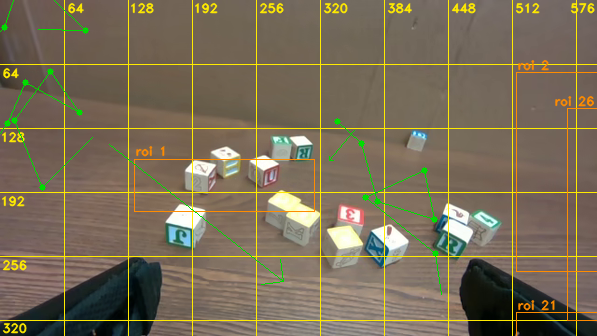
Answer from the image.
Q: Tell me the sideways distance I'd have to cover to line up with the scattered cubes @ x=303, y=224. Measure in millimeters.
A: right: 5
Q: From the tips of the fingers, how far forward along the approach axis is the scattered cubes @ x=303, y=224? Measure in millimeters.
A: 196
